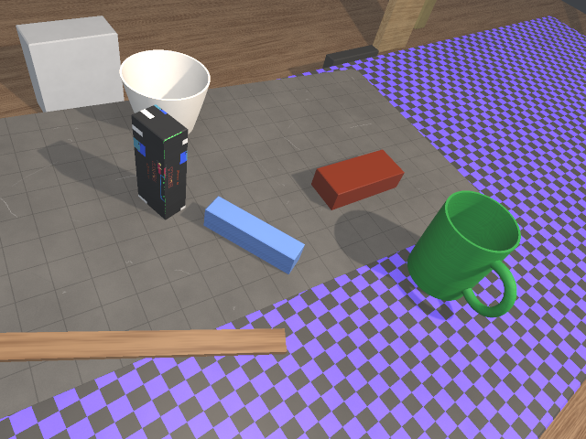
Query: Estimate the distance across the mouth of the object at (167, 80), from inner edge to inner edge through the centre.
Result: 8.9 centimetres
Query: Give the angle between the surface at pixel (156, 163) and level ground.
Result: 90°
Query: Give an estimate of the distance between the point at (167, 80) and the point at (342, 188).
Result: 24.7 centimetres
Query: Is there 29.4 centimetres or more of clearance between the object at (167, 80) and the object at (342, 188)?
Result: no
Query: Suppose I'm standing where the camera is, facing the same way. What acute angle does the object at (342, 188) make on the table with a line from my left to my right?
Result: 32°
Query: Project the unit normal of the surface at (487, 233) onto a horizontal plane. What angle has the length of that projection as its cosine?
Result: 1°
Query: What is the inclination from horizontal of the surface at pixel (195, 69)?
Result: 78°
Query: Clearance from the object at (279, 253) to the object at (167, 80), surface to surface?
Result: 10.8 centimetres
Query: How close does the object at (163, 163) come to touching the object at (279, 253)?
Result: 2.8 centimetres
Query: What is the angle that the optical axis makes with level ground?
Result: 49°
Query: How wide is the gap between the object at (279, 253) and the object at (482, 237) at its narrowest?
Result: 11.6 centimetres
